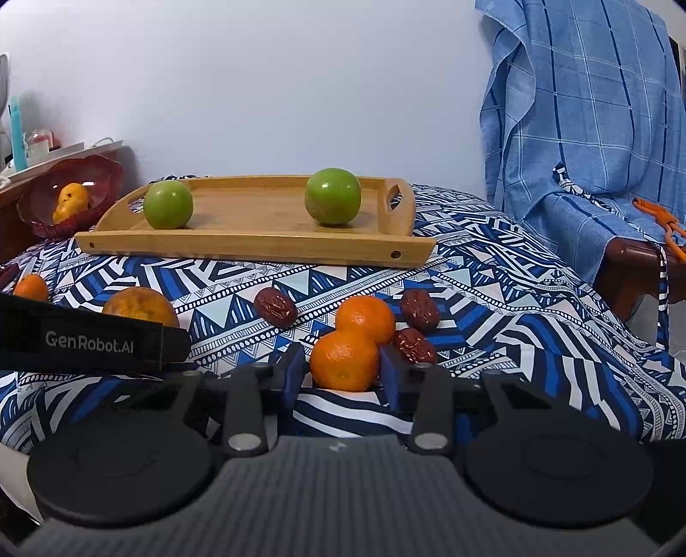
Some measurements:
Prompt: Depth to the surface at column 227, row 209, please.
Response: Close to 0.379 m.

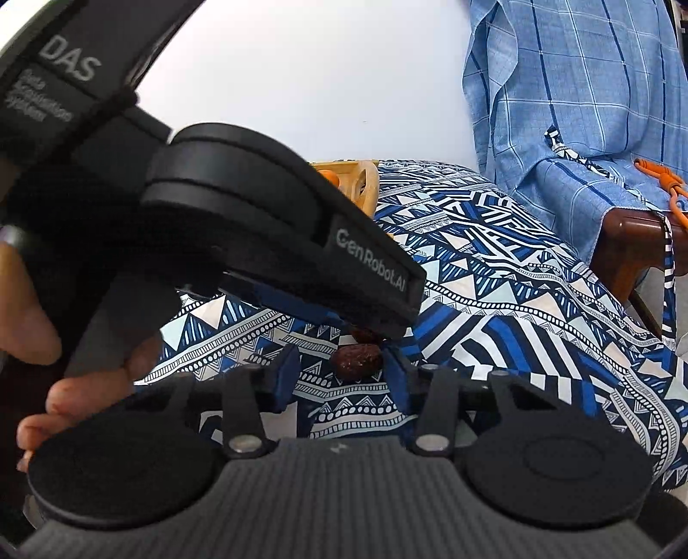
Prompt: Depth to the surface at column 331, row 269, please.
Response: Close to 0.072 m.

